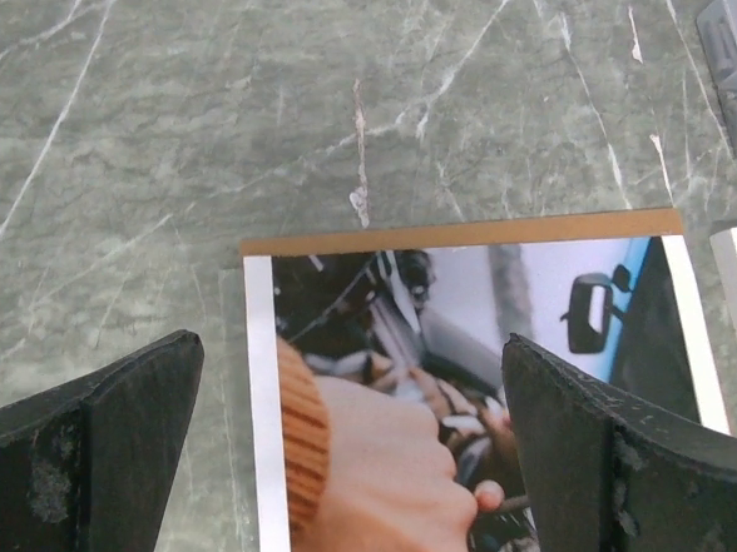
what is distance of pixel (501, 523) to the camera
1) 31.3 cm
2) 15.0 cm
1

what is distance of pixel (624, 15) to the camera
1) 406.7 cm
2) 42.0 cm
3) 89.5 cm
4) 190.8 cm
2

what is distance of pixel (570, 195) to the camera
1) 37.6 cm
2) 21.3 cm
1

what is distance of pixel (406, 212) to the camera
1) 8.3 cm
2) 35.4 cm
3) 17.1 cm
2

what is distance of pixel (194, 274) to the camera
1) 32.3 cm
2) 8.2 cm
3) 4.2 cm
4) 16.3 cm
1

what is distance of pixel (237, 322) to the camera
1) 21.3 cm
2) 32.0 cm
2

